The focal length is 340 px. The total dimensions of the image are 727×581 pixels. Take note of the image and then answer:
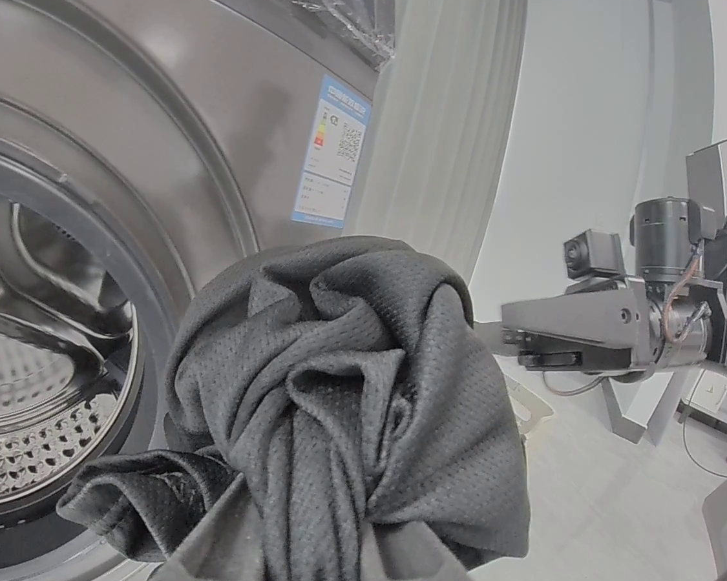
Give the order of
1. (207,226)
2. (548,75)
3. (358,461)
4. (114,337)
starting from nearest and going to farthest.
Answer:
(358,461), (207,226), (114,337), (548,75)

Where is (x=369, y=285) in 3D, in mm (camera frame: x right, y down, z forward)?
(2, -1, 86)

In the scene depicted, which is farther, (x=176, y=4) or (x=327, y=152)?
(x=327, y=152)

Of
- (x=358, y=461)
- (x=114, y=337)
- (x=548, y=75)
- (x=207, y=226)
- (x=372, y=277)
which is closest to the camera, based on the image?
(x=358, y=461)

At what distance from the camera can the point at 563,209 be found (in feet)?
6.756

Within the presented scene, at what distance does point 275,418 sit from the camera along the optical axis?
0.070 m

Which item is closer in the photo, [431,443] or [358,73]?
[431,443]

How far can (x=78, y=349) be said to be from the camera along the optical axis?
1.240ft

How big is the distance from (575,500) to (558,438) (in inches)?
15.79

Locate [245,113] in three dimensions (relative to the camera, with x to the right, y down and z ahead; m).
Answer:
(-0.066, -0.104, 0.172)

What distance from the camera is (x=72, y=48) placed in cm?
9.0

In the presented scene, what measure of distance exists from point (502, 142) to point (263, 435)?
2.471 m

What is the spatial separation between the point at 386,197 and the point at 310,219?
3.096 ft

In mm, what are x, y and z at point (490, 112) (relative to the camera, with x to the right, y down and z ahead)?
(742, -988, 1728)

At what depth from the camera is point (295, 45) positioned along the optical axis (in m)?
0.179

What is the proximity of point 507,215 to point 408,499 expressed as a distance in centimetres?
247.7

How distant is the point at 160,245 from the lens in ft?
0.551

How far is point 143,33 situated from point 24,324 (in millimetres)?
422

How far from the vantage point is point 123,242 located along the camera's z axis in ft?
0.478

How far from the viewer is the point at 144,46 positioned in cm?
11.2

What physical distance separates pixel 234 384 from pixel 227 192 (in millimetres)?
149

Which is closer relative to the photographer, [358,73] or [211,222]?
[211,222]

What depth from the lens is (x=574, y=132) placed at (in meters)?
1.924
